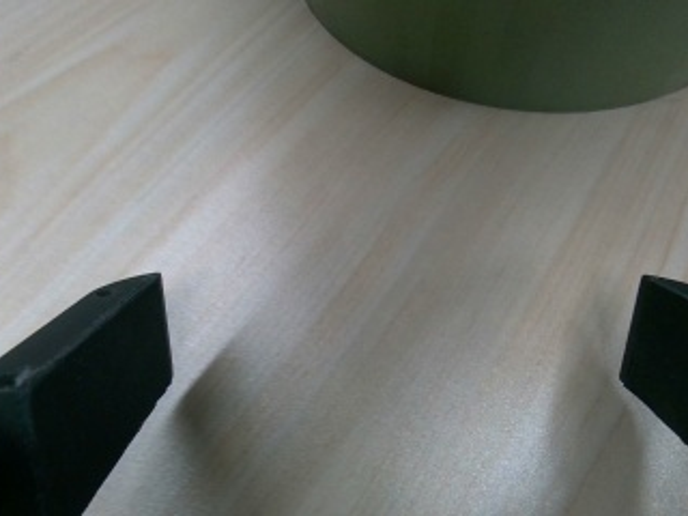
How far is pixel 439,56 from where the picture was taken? 128 mm
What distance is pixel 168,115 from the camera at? 139 mm
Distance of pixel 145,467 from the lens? 94 mm
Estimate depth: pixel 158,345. 80 mm
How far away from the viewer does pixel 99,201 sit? 125 mm
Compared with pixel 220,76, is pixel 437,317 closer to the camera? yes
